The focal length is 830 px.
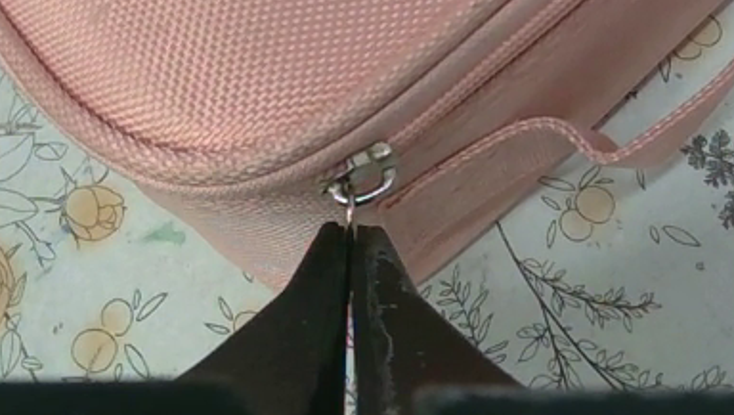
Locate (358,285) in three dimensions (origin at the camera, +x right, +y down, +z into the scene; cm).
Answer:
(-0.1, 1.1, 11.4)

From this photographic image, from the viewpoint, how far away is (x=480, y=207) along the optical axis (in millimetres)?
189

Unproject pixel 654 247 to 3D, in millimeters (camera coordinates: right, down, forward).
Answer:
(71, 10, 207)

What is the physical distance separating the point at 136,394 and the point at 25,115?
0.769 ft

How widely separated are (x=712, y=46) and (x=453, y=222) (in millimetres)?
96

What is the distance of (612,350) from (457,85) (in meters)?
0.10

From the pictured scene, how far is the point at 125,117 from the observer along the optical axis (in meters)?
0.13

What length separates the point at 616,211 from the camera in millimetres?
211

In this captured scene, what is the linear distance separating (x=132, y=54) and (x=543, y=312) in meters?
0.12

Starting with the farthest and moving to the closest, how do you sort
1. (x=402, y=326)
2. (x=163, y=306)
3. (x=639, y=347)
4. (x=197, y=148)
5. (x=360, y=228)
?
(x=163, y=306)
(x=639, y=347)
(x=360, y=228)
(x=197, y=148)
(x=402, y=326)

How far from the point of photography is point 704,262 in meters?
0.20

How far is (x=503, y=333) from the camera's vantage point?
20.5 cm

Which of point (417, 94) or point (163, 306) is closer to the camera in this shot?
point (417, 94)

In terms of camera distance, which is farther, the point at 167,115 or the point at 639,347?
the point at 639,347

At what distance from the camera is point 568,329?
0.667 feet

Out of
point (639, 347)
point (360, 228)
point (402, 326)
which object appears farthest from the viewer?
point (639, 347)

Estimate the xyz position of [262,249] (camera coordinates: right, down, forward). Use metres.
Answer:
(-0.020, 0.008, 0.161)

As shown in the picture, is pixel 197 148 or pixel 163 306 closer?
pixel 197 148

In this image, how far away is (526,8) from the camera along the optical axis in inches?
5.14

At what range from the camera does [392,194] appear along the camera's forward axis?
144mm

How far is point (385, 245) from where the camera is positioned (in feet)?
0.44

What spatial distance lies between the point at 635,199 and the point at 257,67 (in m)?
0.12

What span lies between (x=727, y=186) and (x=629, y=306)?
0.04 metres
